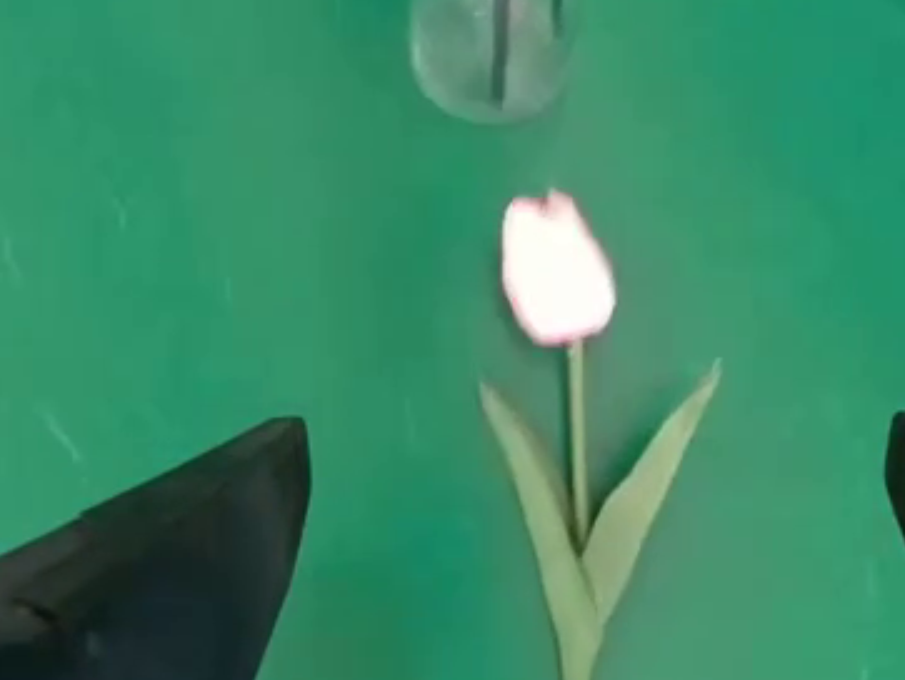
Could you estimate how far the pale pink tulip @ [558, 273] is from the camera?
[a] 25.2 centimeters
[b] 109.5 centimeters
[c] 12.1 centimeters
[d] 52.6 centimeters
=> [a] 25.2 centimeters
